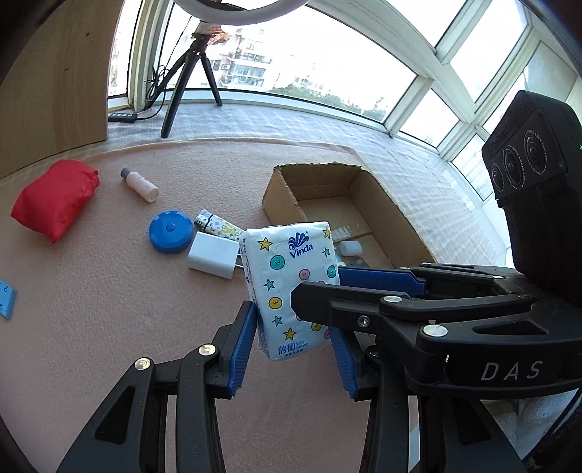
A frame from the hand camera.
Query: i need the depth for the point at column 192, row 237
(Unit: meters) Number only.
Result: 0.225
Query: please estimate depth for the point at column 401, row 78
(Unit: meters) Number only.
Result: 0.585
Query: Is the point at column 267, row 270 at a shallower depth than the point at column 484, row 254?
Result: Yes
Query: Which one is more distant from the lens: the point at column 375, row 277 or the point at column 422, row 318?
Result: point at column 375, row 277
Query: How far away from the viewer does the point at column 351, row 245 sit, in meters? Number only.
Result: 0.288
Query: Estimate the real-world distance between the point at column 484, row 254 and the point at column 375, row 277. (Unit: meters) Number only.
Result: 0.800
